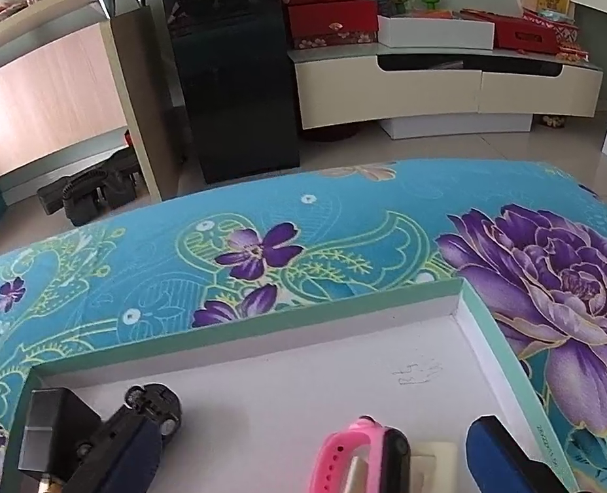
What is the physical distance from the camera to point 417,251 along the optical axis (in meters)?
0.291

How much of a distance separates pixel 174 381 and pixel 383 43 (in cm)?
134.3

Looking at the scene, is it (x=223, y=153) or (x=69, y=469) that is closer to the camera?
(x=69, y=469)

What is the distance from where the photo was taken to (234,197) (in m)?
0.369

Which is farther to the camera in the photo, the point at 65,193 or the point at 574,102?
the point at 574,102

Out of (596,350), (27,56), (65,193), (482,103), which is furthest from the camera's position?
(482,103)

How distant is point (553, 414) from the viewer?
0.179m

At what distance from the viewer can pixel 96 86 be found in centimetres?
116.4

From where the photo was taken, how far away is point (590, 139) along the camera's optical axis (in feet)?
4.783

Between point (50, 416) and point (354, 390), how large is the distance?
17.3 centimetres

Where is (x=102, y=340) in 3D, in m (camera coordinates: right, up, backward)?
(-0.148, -0.064, -0.260)

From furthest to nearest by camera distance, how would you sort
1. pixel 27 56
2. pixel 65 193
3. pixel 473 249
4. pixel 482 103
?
pixel 482 103, pixel 27 56, pixel 65 193, pixel 473 249

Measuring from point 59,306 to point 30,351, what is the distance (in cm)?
4.6

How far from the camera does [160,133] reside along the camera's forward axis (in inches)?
43.96

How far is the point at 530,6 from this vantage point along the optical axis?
1363mm

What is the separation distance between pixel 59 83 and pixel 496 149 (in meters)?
1.572

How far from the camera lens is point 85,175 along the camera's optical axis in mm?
929

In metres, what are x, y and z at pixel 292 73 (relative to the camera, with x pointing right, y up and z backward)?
(-0.036, 0.535, -1.153)

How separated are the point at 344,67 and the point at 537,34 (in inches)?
34.24

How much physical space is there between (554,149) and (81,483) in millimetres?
1741

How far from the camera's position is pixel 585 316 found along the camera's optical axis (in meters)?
0.225

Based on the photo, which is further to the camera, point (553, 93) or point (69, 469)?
point (553, 93)

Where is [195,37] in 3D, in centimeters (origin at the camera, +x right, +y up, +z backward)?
(-30.3, 60.4, -100.3)
